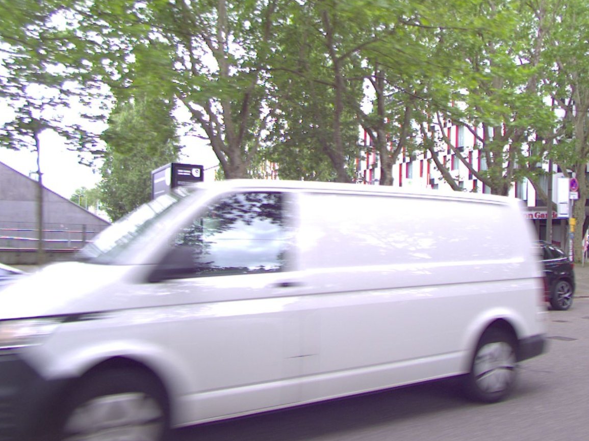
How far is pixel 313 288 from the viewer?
3728 millimetres

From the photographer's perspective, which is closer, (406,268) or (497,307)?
(406,268)

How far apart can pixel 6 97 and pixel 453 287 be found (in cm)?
1856

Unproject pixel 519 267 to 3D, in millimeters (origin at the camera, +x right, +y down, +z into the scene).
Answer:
(2234, 447, 4920)

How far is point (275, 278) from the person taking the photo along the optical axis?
3.58m

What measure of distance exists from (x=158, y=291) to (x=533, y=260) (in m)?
3.75

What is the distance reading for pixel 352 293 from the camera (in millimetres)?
3883

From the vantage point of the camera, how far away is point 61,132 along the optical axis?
18034 millimetres

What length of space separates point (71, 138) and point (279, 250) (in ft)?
47.8

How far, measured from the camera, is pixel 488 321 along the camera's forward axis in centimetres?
461

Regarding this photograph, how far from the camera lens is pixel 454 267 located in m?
4.44

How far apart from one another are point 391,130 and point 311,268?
21.4 meters

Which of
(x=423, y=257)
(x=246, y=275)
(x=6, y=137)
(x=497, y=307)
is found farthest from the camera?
(x=6, y=137)

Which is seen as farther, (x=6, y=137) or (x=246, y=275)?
(x=6, y=137)

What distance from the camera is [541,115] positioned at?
15843 mm

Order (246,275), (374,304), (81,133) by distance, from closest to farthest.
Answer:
(246,275), (374,304), (81,133)

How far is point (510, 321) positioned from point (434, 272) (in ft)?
3.78

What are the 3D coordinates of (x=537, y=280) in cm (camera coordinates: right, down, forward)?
(245, 58, 500)

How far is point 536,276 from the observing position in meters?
5.03

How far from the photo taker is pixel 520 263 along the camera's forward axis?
16.0 feet

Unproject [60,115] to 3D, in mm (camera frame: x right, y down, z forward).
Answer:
(-7619, -3280, 16566)

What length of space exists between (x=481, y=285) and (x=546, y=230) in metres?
1.27

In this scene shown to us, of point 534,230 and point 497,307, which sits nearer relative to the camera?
point 497,307
